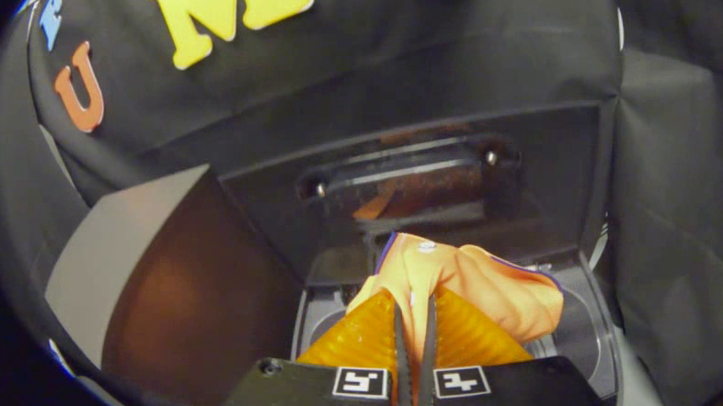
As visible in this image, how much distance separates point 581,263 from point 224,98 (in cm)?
77.0

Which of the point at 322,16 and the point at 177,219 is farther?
the point at 322,16

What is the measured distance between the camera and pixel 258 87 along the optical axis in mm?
591

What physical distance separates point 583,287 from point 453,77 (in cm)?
53.1

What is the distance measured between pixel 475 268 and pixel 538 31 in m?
0.600

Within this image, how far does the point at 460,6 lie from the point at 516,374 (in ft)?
2.144

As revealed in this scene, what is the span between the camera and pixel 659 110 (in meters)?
0.309

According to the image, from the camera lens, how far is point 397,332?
106 millimetres

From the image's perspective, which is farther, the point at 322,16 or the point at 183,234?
the point at 322,16

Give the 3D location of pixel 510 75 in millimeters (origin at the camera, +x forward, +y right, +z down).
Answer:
(524, 315, -315)

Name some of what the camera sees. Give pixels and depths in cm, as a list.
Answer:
- orange garment (502, 290): 14.5 cm

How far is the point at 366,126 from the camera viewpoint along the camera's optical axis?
658 millimetres

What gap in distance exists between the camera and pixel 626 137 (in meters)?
0.424

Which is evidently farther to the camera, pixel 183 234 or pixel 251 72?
pixel 251 72

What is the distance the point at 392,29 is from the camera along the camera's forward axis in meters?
0.494

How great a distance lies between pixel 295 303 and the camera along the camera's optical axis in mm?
404

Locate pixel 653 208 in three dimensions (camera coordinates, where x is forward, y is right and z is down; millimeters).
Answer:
(375, 575, 37)

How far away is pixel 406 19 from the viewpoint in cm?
47.6
